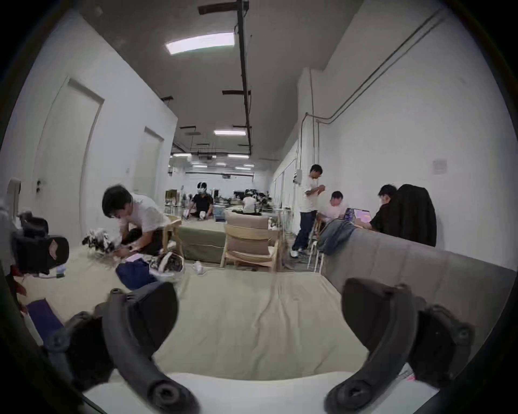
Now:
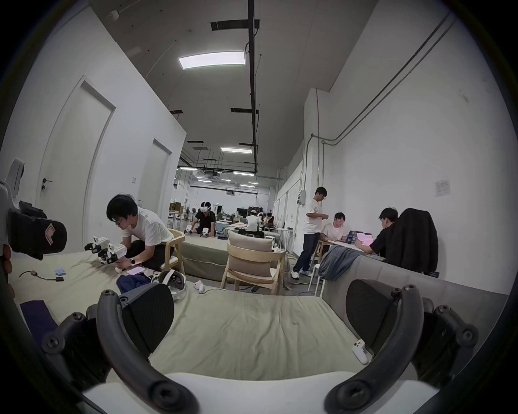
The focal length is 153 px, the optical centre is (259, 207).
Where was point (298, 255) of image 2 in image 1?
[296, 233]
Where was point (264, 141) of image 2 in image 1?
[257, 122]
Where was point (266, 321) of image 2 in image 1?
[266, 298]
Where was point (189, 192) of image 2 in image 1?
[185, 178]
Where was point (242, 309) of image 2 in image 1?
[241, 286]
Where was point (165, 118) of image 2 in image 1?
[155, 106]
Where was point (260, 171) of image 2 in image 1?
[255, 153]
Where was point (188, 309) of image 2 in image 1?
[187, 290]
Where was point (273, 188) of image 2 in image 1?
[269, 169]
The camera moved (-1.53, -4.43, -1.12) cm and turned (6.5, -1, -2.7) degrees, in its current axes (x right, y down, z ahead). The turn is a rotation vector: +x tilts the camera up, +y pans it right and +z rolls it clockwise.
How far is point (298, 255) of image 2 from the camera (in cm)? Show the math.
Match in image 1: (296, 233)
Lens distortion: small
Corrected for the turn = (296, 233) rotated by (-6.5, 1, 2.7) degrees = (298, 253)
Shift in y = 253 - 255 = -2 px, too small to triangulate
Depth by eye ~ 385.2 cm
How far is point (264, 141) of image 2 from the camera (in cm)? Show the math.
Match in image 1: (257, 122)
Lens distortion: too large to triangulate
Depth by eye ~ 785.1 cm
